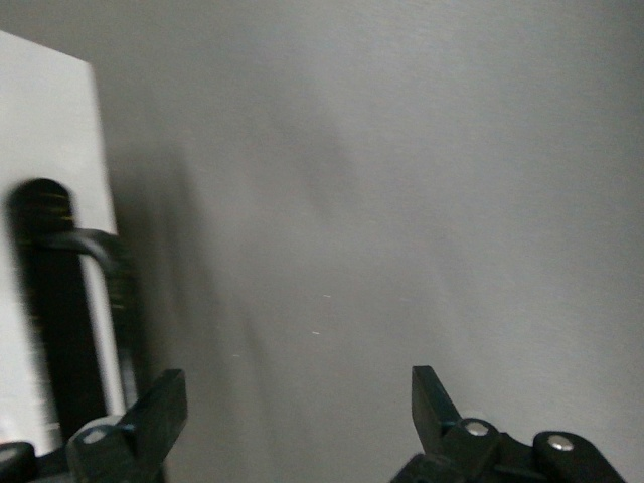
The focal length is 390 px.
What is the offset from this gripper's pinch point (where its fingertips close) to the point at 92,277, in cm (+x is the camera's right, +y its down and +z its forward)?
(-10.8, -4.6, 3.3)

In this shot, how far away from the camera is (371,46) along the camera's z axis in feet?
0.871

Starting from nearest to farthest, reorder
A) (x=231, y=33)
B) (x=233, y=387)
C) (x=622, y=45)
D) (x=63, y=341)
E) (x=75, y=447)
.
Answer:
1. (x=75, y=447)
2. (x=63, y=341)
3. (x=622, y=45)
4. (x=231, y=33)
5. (x=233, y=387)

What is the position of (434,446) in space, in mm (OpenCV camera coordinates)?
(33, 61, 118)

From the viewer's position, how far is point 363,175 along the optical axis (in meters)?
0.282

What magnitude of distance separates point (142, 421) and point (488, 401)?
0.861 feet

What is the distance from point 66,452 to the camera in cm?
9.9

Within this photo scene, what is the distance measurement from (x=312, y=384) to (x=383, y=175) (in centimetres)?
17.7

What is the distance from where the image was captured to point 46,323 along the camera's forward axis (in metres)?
0.182

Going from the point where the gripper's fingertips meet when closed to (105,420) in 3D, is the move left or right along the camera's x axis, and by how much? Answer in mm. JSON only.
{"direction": "left", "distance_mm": 60}

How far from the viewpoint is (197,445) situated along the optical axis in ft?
1.152

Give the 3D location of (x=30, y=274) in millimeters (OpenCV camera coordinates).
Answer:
(-135, 13, 177)

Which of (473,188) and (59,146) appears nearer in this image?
(59,146)

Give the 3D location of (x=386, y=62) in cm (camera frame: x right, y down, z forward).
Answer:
(4.2, -12.5, 26.6)

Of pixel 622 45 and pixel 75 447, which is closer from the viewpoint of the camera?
pixel 75 447

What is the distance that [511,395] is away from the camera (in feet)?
0.957

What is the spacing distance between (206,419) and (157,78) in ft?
0.941

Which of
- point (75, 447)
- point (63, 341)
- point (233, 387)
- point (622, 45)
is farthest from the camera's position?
point (233, 387)

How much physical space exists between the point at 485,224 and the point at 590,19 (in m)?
0.140

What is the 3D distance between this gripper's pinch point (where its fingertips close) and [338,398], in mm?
167

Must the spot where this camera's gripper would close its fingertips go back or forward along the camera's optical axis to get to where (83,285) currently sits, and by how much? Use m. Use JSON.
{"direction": "forward", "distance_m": 0.031}

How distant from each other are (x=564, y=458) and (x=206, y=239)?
27.3 cm

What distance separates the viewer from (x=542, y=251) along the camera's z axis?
27.0 cm

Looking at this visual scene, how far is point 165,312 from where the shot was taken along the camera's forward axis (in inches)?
13.06

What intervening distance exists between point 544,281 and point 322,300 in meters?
0.161

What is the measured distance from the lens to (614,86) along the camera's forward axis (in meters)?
0.245

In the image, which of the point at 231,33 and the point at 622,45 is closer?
the point at 622,45
